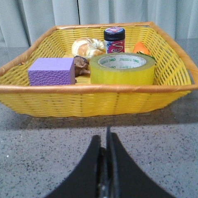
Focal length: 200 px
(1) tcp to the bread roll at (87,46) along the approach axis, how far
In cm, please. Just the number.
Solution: 39
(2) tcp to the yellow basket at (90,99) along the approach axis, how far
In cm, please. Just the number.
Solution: 14
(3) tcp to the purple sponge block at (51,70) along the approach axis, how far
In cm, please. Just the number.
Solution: 19
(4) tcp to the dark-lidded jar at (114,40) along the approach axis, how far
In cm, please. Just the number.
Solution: 36
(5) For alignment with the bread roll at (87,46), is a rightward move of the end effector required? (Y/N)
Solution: N
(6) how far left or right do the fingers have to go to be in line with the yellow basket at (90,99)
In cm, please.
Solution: 2 to the left
